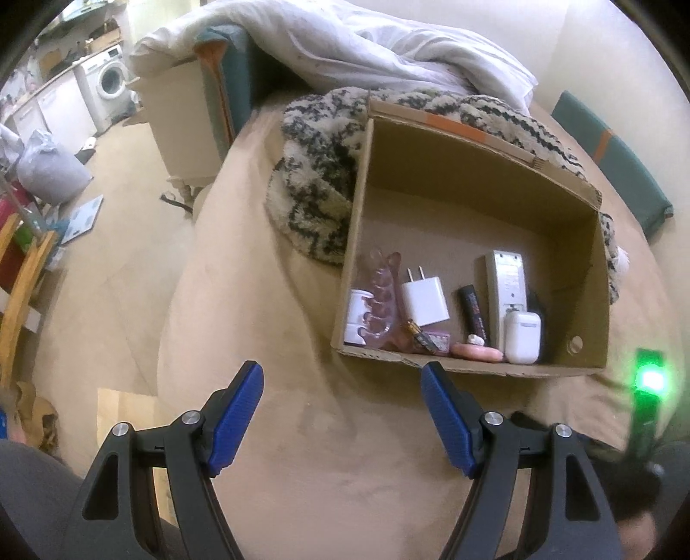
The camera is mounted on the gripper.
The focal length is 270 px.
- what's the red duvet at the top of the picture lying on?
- the duvet is white, not red
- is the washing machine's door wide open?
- no, it's shut
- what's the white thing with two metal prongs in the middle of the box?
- a plug charger
- Report the depth value at the cardboard box at x=474, y=207. In cm, please.
- 27.7 cm
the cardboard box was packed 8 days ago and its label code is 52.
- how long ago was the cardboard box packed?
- 8 days ago
